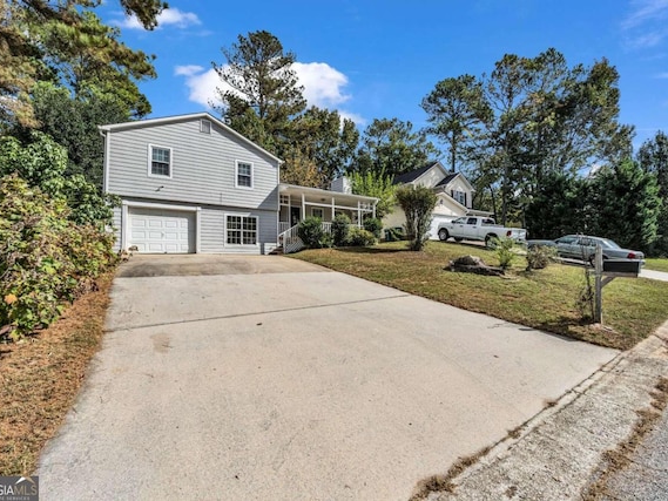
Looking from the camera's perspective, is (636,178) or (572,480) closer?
(572,480)

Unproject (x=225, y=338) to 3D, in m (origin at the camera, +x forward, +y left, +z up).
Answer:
(4.47, 1.46, -1.19)

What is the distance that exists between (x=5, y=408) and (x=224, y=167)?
14.3 meters

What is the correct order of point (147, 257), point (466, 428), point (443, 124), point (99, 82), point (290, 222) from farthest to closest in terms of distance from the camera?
point (443, 124) → point (99, 82) → point (290, 222) → point (147, 257) → point (466, 428)

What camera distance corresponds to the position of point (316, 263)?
12.6m

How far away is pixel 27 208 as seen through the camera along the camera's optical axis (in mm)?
4028

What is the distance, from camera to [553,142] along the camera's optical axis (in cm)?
3037

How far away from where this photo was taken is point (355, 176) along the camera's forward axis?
24.7 m

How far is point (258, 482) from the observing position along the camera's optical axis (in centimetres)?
201

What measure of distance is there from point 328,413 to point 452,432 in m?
1.03

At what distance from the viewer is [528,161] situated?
30.9 m

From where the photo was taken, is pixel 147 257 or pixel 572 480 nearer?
pixel 572 480

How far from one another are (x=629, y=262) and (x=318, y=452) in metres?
5.82

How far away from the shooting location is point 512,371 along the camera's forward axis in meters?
3.92

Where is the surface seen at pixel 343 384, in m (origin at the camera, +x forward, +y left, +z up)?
(3.37, -0.10, -1.37)

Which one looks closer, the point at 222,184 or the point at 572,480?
the point at 572,480

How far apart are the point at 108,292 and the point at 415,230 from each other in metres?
11.2

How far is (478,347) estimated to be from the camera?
465cm

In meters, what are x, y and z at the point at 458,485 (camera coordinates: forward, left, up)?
(2.09, -0.80, -1.50)

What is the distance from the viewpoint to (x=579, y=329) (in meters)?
5.71

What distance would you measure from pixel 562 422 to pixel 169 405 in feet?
11.3

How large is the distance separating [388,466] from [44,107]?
839 inches

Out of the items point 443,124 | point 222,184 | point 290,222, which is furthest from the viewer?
point 443,124
